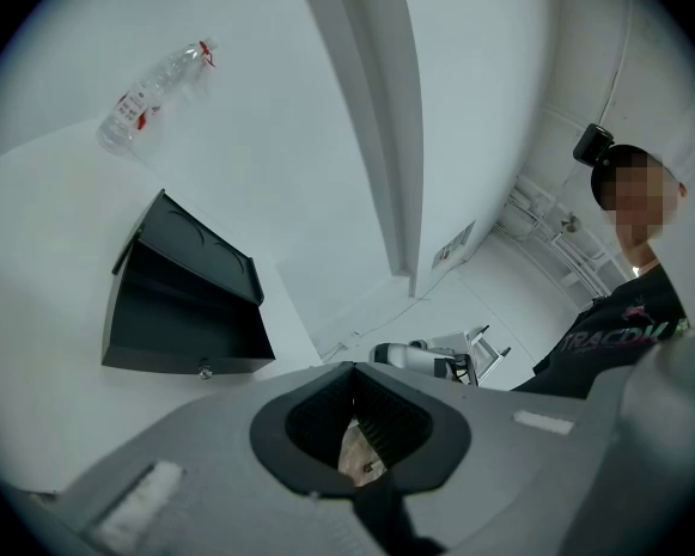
- distance camera the point at (456,221)
Use centimeters. Digits only.
= 106.0
- Which is the more distant of the knob at (205,372) and the point at (276,141)?
= point at (276,141)
- In the actual world, the knob at (205,372) is how far from the point at (469,190)? Use centimeters. Digits only.
= 127.1
- Which is the more faraway one, the point at (483,159) or the point at (469,190)?
= point at (469,190)
- State how much farther from the camera the point at (366,347) is than the point at (304,269). Use centimeters. Digits only.
= 100.2
